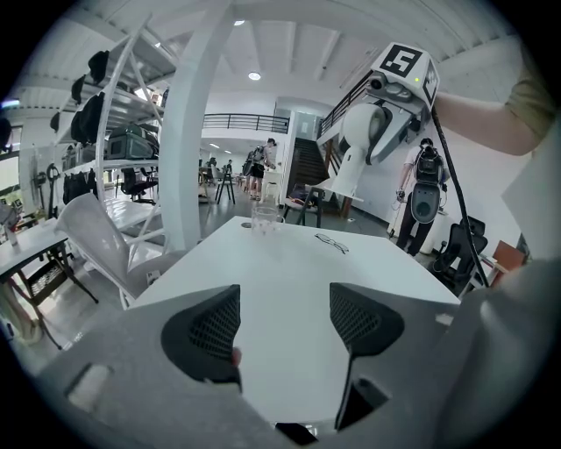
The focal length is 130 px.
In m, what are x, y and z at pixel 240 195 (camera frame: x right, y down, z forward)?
(-1.128, -0.683, 3.469)

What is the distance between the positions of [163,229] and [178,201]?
223 mm

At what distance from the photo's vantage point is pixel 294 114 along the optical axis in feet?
8.491

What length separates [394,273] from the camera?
1.051 ft

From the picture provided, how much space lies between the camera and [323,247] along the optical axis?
0.433 m

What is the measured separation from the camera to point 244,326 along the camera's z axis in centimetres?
16.0

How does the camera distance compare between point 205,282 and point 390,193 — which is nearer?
point 205,282

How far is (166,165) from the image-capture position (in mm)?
704

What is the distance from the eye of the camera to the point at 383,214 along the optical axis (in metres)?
3.020

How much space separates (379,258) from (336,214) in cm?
284.1

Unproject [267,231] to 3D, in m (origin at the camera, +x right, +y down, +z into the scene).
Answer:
(-0.049, 0.034, 0.443)

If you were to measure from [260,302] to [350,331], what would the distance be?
18.5 cm

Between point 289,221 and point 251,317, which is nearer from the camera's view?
point 251,317

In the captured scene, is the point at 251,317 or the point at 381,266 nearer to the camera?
the point at 251,317

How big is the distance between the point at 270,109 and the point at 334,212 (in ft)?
16.682

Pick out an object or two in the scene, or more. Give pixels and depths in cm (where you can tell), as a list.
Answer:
- white pillar [188,132]: 70.0 cm
- white chair [104,242]
- fan [355,159]: 17.0 cm

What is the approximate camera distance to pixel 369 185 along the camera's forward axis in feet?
11.685

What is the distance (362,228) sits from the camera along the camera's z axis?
246.9 centimetres
